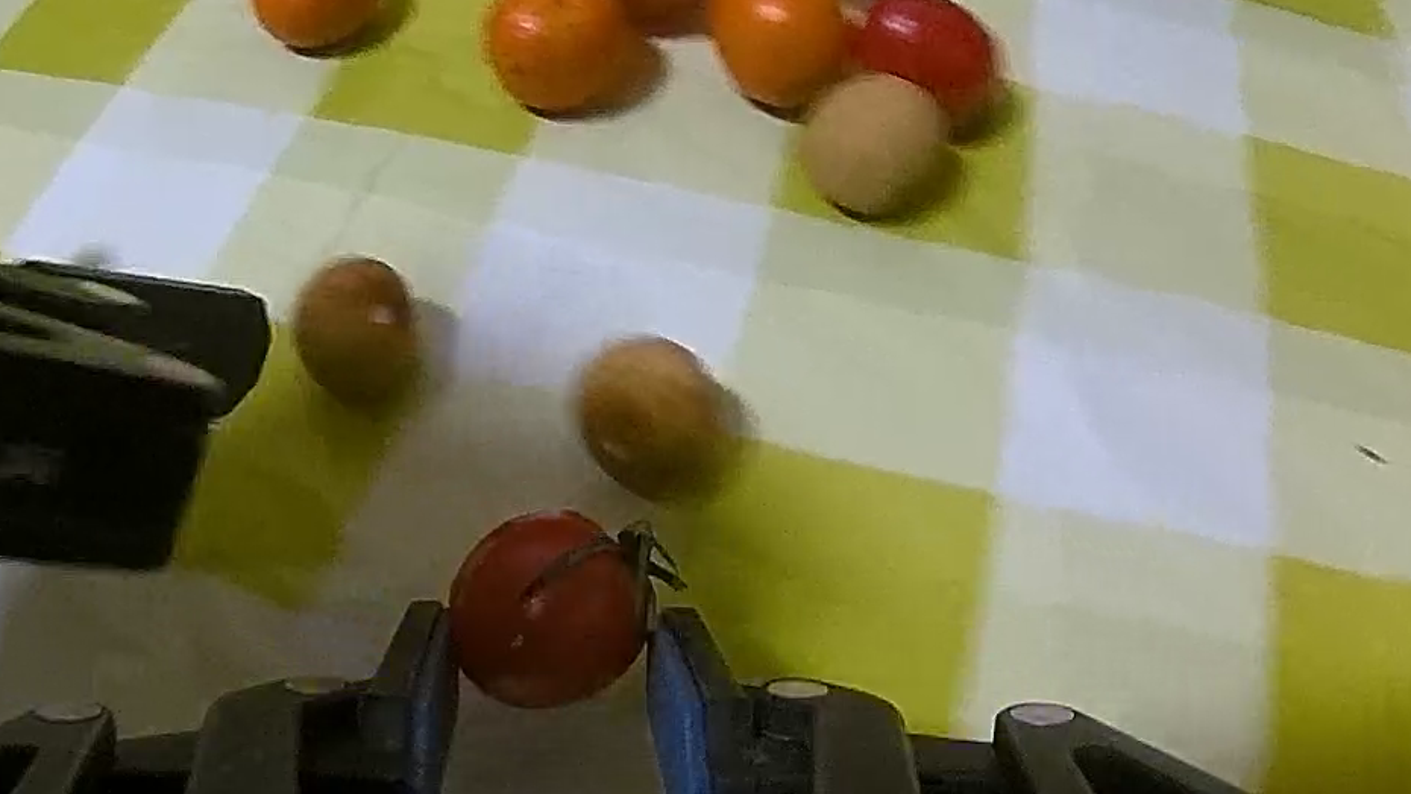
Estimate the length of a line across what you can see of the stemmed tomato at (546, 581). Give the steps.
Physical span ≈ 2.5 cm
Endpoints: (533, 513), (571, 703)
Apparent span = √((571 − 533)² + (703 − 513)²) = 194 px
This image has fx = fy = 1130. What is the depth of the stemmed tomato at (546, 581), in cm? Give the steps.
Depth = focal length × physical span / apparent span = 1130 × 2.5 / 194 = 14.6 cm
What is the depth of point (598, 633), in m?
0.14
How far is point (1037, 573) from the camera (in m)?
0.18
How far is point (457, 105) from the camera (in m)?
0.26
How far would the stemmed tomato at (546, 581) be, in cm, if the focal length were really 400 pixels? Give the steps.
Depth = focal length × physical span / apparent span = 400 × 2.5 / 194 = 5.2 cm
